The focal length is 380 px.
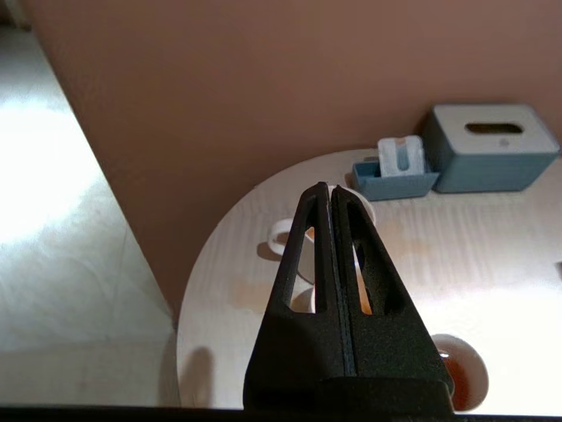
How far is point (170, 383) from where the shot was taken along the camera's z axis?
115.6 cm

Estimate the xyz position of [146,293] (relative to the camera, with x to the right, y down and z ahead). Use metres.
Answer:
(-0.464, 0.284, 1.323)

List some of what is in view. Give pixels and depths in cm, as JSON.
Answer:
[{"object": "cup", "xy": [466, 374], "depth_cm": 35.9}]

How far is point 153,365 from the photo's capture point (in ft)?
3.866

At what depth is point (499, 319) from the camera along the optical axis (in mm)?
474

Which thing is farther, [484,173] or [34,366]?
[34,366]

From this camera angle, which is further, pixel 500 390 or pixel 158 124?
pixel 158 124

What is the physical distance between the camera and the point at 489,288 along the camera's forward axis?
0.502 metres

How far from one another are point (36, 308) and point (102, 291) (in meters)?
0.205

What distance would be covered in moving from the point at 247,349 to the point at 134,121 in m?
0.371

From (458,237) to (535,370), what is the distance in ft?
0.649

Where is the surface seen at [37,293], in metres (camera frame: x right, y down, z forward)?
(-0.817, 0.277, 1.291)

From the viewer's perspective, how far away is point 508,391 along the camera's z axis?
1.372 ft

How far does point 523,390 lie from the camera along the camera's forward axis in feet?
1.376

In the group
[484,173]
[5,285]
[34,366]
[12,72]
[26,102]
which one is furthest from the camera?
[12,72]

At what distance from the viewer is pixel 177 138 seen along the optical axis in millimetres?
613

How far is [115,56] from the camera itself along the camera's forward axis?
0.498 metres

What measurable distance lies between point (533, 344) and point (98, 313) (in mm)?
1234
